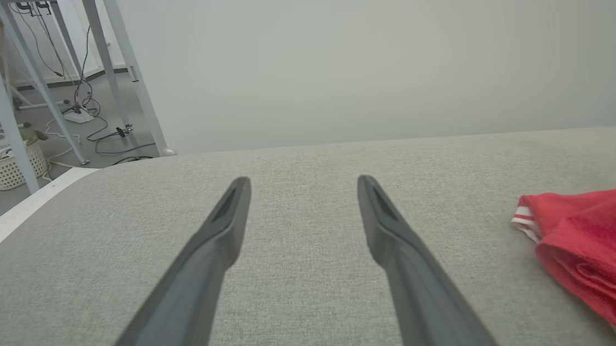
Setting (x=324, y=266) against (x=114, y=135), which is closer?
(x=324, y=266)

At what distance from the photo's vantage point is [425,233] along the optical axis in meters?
0.252

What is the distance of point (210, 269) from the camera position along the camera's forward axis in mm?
68

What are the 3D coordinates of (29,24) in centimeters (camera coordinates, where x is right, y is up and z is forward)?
(-218.6, 117.0, 186.0)

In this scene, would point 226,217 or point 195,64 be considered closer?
point 226,217

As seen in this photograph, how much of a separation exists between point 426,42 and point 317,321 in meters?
0.556

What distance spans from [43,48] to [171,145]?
8.158ft

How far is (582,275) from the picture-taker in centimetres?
18.9

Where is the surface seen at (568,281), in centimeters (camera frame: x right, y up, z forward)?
(19.1, -7.9, 19.8)

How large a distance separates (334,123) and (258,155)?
291mm

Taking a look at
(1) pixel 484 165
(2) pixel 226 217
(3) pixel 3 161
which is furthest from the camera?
(3) pixel 3 161

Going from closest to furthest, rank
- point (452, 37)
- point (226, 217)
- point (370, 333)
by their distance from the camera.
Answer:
point (226, 217) → point (370, 333) → point (452, 37)

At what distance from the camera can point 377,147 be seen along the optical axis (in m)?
0.405

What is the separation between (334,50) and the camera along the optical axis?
1.797 feet

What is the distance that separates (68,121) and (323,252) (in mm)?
2161

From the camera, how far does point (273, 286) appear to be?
0.705 feet

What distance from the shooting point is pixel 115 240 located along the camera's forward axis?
0.266m

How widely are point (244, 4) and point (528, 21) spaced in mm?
551

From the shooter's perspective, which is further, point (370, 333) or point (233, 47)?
point (233, 47)

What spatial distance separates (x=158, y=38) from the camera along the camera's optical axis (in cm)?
53.1

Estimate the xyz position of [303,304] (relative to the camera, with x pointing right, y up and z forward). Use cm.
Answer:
(-0.3, -9.8, 20.2)

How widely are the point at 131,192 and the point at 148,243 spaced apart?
4.67 inches

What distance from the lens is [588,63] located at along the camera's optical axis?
1.849ft
